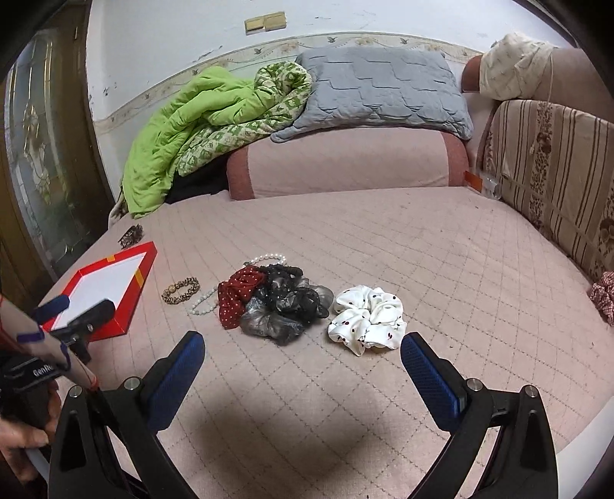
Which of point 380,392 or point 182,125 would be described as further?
point 182,125

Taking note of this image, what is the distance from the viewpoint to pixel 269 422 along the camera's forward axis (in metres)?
0.170

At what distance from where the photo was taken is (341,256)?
374mm

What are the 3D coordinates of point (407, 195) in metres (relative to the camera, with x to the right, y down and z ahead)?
(0.275, -0.181, 0.557)

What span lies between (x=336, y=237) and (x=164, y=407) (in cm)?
39.2

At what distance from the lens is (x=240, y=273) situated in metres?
0.293

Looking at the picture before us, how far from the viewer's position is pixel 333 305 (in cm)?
28.6

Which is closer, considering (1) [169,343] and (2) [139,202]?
(1) [169,343]

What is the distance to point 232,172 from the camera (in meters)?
0.702

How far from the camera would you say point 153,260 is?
0.442 meters

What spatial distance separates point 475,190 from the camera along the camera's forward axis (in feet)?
1.810

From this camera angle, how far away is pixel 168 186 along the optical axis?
736 millimetres

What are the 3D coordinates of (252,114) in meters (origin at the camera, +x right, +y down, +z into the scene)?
(-0.158, -0.472, 0.618)

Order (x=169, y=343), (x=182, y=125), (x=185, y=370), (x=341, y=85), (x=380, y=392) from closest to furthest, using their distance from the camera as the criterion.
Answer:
(x=185, y=370) → (x=380, y=392) → (x=169, y=343) → (x=341, y=85) → (x=182, y=125)

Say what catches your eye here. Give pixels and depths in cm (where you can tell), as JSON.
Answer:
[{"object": "red dotted scrunchie", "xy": [238, 294], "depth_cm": 25.6}, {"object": "striped cushion", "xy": [556, 164]}, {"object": "white scrunchie", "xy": [366, 317]}, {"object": "pale green bead bracelet", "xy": [203, 301]}, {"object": "leopard-print bracelet", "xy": [180, 290]}, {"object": "red checked scrunchie", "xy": [604, 296]}]

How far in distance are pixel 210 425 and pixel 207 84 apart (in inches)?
37.47

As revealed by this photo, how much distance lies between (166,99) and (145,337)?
3.611 feet

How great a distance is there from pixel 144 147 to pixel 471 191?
1.155 m
